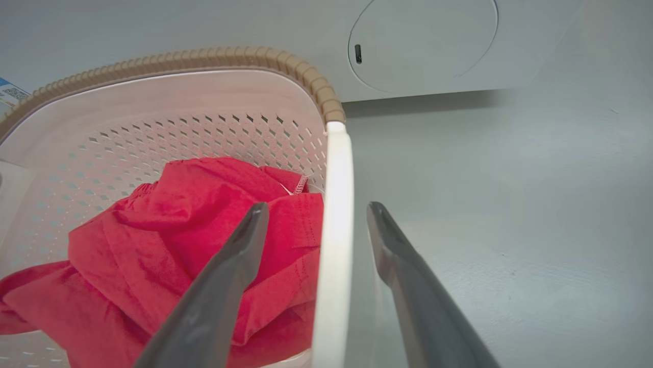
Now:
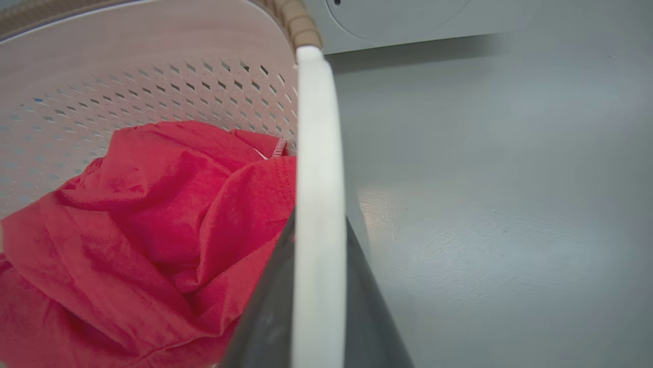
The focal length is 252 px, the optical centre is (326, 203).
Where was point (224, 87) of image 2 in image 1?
[260, 133]
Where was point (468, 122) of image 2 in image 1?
[475, 168]
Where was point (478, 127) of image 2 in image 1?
[485, 172]
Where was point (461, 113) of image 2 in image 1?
[469, 159]
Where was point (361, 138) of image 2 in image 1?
[375, 178]
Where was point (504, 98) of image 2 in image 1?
[510, 147]
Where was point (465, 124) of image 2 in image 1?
[472, 169]
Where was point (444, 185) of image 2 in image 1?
[453, 226]
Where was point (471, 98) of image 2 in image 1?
[478, 146]
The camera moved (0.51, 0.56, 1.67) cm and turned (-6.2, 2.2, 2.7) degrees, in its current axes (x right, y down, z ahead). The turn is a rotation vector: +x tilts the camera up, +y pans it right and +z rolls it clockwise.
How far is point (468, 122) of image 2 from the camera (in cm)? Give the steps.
Same point in image 1: (475, 168)
Lens distortion: small
With the camera's turn undone = (475, 168) rotated by (6.2, -2.2, -2.7) degrees = (463, 134)
Disparity in y = 134 − 122 = 12 px
Pixels from centre = 134 − 203 = -69 px
Depth = (focal length × move down − pixels from centre × move ahead) ÷ disparity = (252 × 0.56 − (-69) × 1.67) ÷ 12 = (141.12 − (-115.23)) ÷ 12 = 256.35 ÷ 12 = 21.4 cm
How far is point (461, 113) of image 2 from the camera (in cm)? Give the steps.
Same point in image 1: (469, 159)
Lens distortion: small
With the camera's turn undone = (469, 159) rotated by (6.2, -2.2, -2.7) degrees = (457, 125)
Disparity in y = 125 − 113 = 12 px
Pixels from centre = 125 − 203 = -78 px
Depth = (focal length × move down − pixels from centre × move ahead) ÷ disparity = (252 × 0.56 − (-78) × 1.67) ÷ 12 = (141.12 − (-130.26)) ÷ 12 = 271.38 ÷ 12 = 22.6 cm
